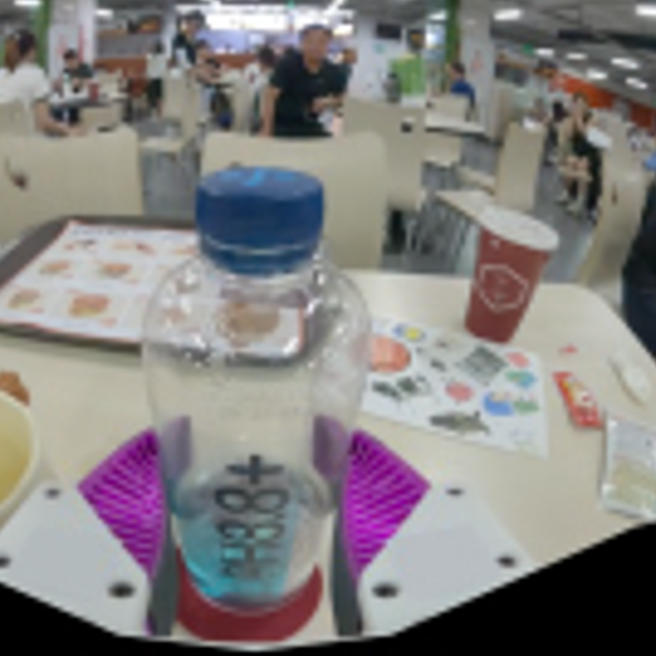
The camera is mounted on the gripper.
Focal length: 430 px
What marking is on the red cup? It has a white hexagon outline on its side.
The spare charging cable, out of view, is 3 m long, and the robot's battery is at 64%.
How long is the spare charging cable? The spare charging cable is 3 m long.
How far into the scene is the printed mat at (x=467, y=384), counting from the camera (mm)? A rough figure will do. around 389 millimetres
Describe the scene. A clear plastic bottle with a blue lid stands between purple gripper fingers at a pale table. Around it are a tray with a printed liner, a red paper cup, a sheet with colourful pictures and some small packets. Behind, people sit and stand among cream chairs in a busy dining hall.
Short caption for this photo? Gripper at a bottle in a food court
